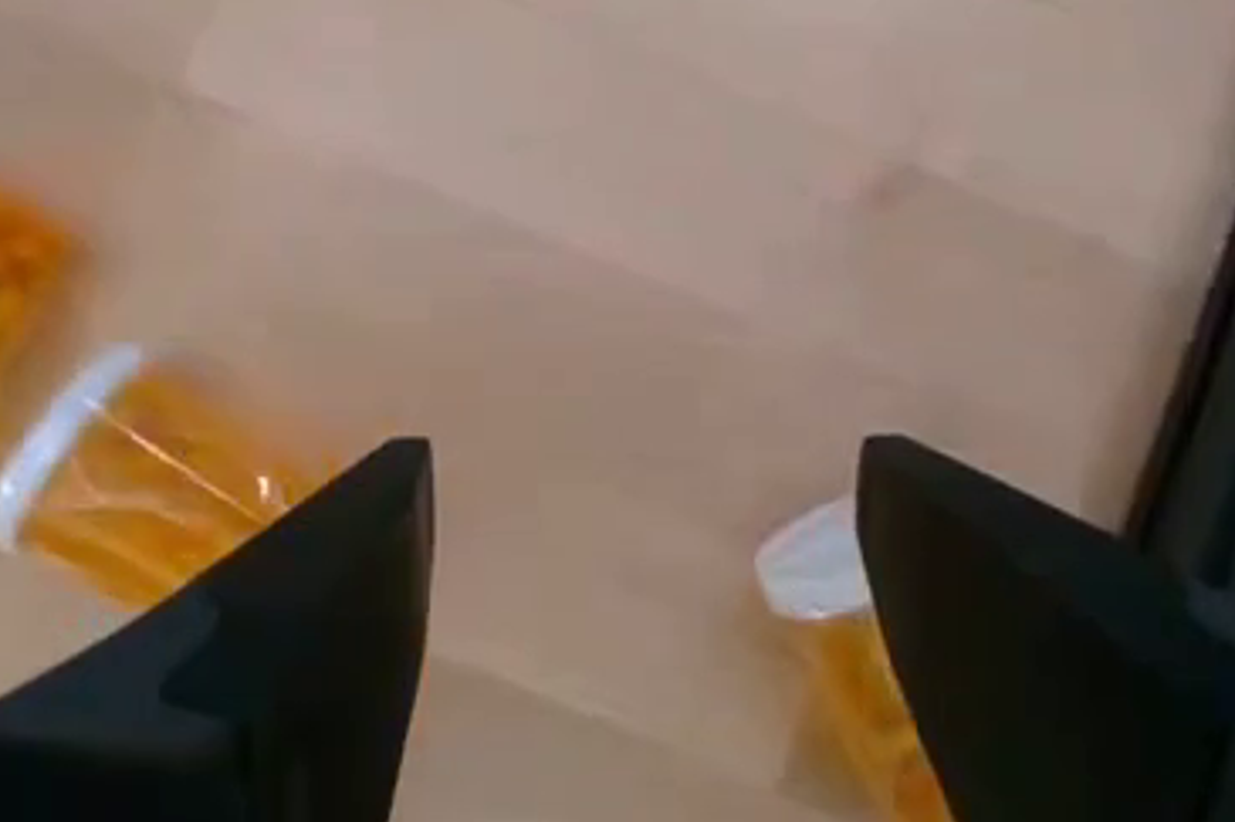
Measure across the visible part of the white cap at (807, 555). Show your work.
Physical size ~ 2.3 cm
Endpoints: (801, 519), (820, 619)
Size in the image = sqrt((820 - 801)**2 + (619 - 519)**2) = 102 px
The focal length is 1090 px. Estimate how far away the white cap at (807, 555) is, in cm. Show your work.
Depth = focal length * physical size / size in the image = 1090 * 2.3 / 102 = 24.6 cm
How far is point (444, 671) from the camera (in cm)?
24.0
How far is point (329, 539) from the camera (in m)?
0.082
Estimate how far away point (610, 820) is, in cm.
24.0
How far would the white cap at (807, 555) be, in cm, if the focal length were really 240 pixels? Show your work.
Depth = focal length * physical size / size in the image = 240 * 2.3 / 102 = 5.4 cm
